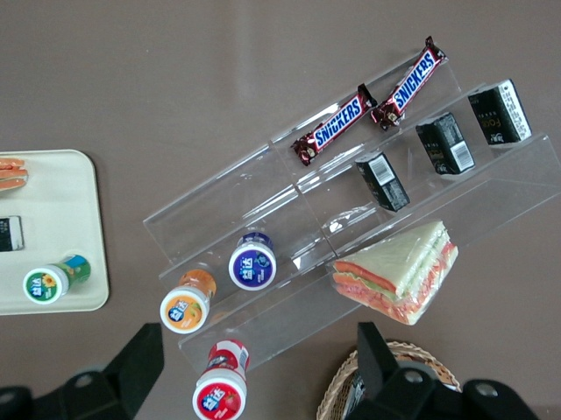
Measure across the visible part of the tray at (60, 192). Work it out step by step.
True size ≈ 27.1 cm
Edges: (48, 151), (55, 312)
Size in pixels = √((55 − 48)² + (312 − 151)²) = 161 px
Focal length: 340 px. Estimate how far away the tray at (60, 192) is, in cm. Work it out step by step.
Depth = focal length × true size ÷ size in pixels = 340 × 27.1 ÷ 161 = 57.2 cm
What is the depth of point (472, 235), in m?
0.537
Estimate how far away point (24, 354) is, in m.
0.579
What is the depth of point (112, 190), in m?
0.545
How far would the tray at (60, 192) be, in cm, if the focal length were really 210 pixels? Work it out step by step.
Depth = focal length × true size ÷ size in pixels = 210 × 27.1 ÷ 161 = 35.3 cm
